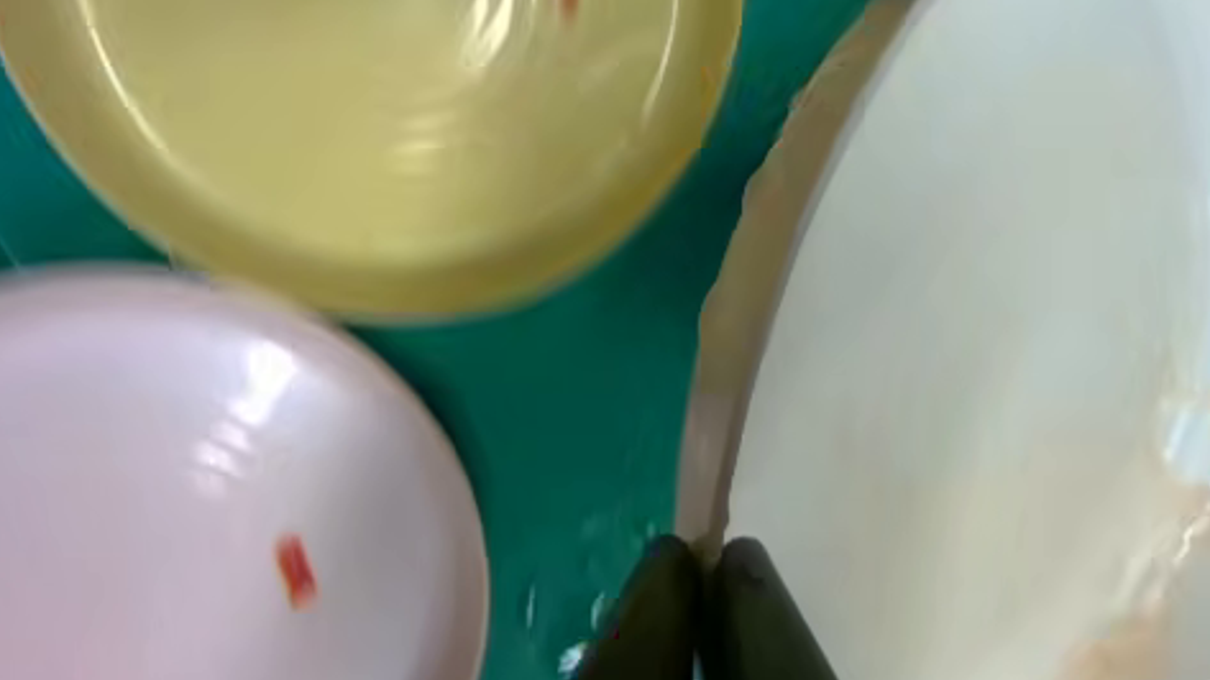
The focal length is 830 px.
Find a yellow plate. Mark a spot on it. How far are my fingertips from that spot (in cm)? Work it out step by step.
Where the fingertips would meet: at (695, 577), depth ≈ 9.5 cm
Yellow plate: at (354, 52), depth ≈ 23.1 cm
Forward = object depth - fingertip depth = 23.1 - 9.5 = 13.6 cm
Right of the fingertips ≈ -9.6 cm
Down from the fingertips ≈ -9.8 cm
Straight-line distance = √(forward² + right² + down²) = √(13.6² + (-9.6)² + (-9.8)²) = 19.3 cm
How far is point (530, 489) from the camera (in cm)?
26.0
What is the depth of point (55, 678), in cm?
23.5
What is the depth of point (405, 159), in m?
0.24
